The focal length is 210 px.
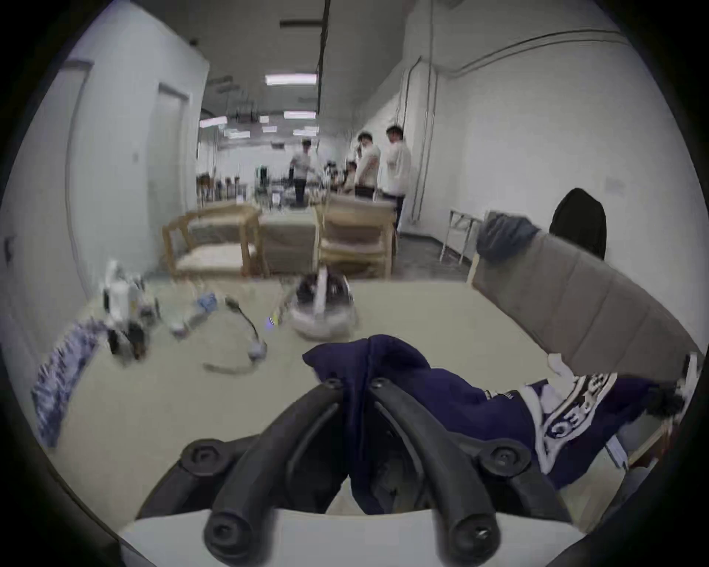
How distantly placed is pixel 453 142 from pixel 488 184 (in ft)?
3.942

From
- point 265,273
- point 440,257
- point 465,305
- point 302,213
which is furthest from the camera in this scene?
point 440,257

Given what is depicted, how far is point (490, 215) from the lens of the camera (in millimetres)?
793

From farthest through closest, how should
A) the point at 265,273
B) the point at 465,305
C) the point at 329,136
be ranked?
the point at 329,136, the point at 265,273, the point at 465,305

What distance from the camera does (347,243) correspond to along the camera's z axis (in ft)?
4.856

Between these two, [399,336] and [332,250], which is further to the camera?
[332,250]

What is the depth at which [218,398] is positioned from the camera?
0.350m

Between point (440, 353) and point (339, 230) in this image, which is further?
point (339, 230)

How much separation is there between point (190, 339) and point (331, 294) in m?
0.461

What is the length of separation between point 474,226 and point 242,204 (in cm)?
279.7

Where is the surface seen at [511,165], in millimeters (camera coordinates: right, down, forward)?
(1829, -1390, 1737)

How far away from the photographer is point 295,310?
0.579 metres

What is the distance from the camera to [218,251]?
1.198 m

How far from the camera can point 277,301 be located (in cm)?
72.1

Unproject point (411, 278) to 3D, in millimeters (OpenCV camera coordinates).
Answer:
(597, -57, 2153)

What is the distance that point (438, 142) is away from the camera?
287.4 cm

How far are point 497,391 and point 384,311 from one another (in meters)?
0.445

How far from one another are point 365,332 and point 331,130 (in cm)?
742.4

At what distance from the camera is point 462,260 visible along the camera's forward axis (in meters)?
2.892

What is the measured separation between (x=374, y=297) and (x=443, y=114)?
12.395ft

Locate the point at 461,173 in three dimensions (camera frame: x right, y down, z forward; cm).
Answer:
(165.8, -173.3, 271.6)

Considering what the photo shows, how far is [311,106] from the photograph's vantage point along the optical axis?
526.6 cm

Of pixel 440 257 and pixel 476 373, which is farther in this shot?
pixel 440 257
